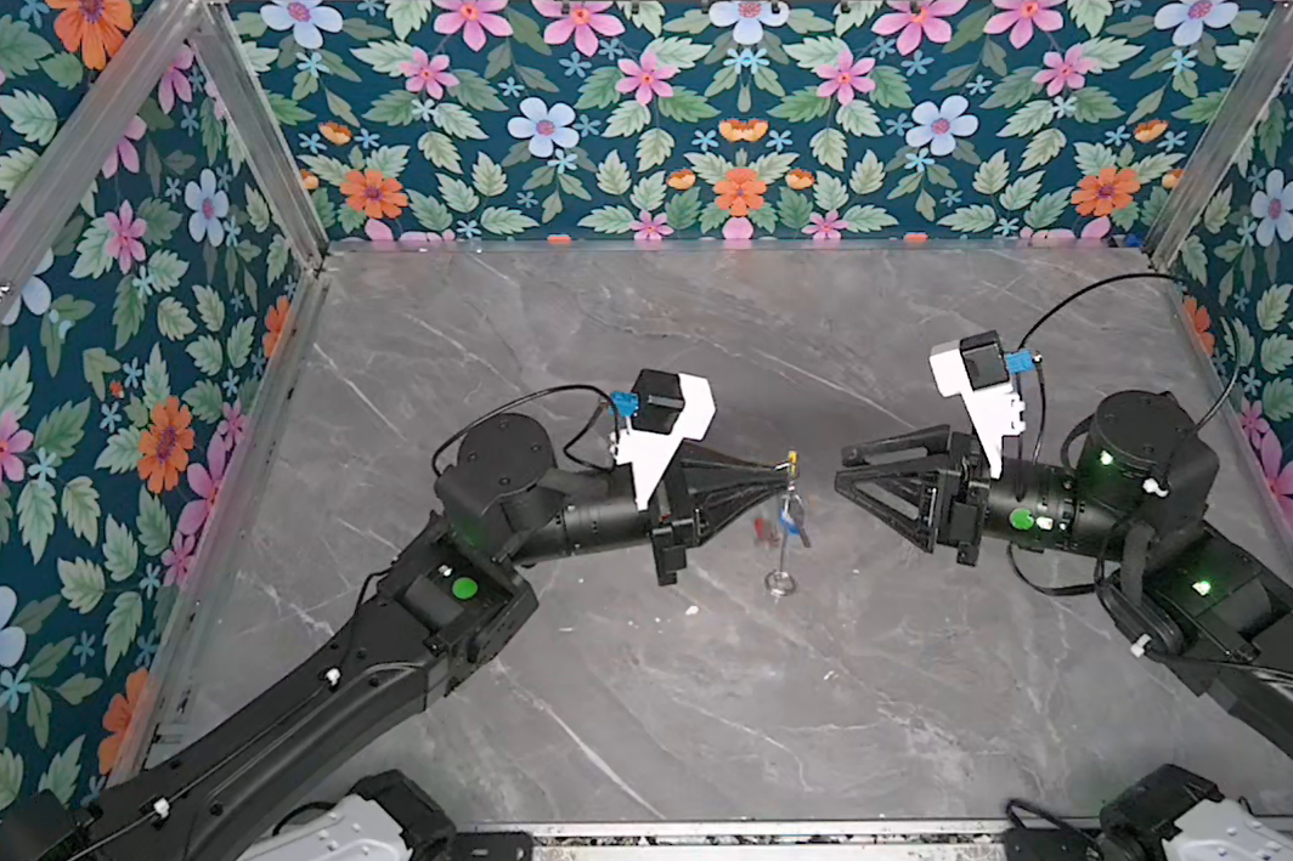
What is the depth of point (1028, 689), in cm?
86.2
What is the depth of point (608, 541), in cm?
59.9
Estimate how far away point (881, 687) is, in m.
0.864
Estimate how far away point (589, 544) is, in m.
0.599
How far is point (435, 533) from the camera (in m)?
0.595
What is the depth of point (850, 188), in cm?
120.3
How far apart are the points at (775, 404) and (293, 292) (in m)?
0.689
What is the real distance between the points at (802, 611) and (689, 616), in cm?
11.5
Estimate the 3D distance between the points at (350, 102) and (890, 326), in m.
0.729
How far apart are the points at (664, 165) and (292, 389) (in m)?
0.546
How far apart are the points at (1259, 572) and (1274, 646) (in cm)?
4.8
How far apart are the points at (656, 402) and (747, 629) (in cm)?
44.7
